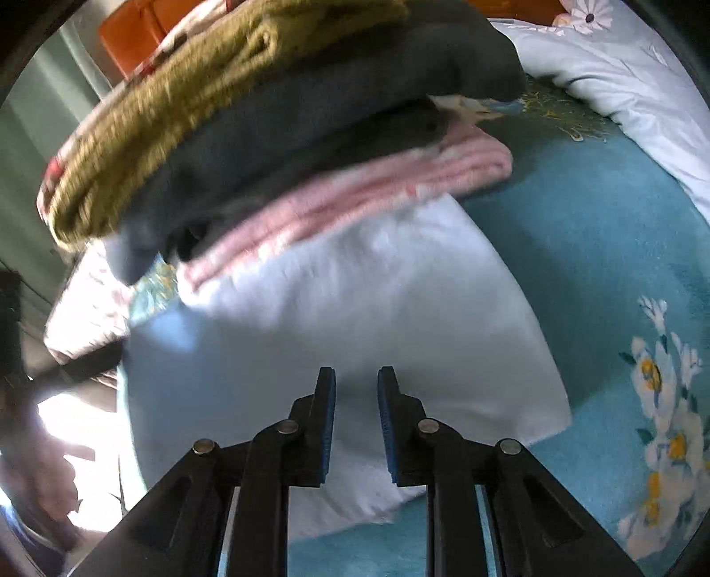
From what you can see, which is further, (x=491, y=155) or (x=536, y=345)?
(x=491, y=155)

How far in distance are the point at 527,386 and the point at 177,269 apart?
265 millimetres

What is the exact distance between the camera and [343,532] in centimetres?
11.6

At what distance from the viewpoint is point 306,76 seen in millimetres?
97

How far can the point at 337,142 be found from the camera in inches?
5.67

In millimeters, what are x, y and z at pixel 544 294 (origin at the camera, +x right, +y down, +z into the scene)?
(122, -7, 144)

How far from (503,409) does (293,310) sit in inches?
5.02

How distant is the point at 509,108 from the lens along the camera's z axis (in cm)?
24.9

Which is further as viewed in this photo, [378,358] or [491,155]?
[491,155]

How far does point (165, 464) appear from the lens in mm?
134

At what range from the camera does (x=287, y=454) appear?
69mm

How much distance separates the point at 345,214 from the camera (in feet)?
0.607

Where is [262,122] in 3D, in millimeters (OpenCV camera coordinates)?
(-48, -96, 113)

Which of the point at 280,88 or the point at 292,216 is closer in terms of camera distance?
the point at 280,88

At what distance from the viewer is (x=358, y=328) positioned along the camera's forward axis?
0.145 metres

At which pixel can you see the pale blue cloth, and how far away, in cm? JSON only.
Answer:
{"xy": [355, 311], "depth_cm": 15.0}

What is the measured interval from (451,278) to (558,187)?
0.160 meters

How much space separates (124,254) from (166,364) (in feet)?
0.311

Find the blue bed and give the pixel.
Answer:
(599, 249)
